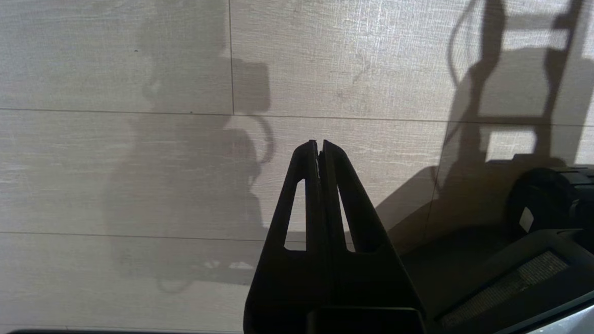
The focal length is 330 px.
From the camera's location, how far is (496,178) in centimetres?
47.2

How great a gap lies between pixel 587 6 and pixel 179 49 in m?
0.478

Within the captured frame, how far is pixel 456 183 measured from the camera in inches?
18.71

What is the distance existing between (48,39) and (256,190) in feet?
1.055

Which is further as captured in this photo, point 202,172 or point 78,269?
point 78,269

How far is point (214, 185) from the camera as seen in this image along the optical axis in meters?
0.474

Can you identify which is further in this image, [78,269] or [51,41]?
[78,269]

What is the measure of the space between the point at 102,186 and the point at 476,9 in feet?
1.783

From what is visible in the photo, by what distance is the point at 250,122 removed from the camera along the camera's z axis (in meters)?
0.437

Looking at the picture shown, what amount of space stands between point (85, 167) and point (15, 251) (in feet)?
0.705

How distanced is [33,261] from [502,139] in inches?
29.20

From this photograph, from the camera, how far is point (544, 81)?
418mm

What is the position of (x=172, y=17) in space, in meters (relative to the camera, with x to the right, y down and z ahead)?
(-0.147, -0.177, 0.386)

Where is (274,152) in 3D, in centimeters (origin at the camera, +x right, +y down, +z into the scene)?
(-3.1, -2.0, 45.4)

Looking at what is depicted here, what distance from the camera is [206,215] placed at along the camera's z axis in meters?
0.495

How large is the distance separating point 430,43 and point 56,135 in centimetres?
50.4

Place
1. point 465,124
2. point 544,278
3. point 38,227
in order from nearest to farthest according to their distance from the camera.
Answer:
point 544,278 < point 465,124 < point 38,227

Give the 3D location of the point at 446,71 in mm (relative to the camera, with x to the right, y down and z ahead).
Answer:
(186, -119, 412)

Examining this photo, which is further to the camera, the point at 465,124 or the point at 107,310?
the point at 107,310

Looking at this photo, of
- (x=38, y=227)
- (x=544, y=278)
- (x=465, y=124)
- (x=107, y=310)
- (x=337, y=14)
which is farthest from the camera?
(x=107, y=310)

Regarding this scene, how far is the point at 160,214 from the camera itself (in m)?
0.494

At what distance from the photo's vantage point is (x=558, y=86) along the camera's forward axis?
0.421 meters

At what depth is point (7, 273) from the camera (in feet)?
1.776
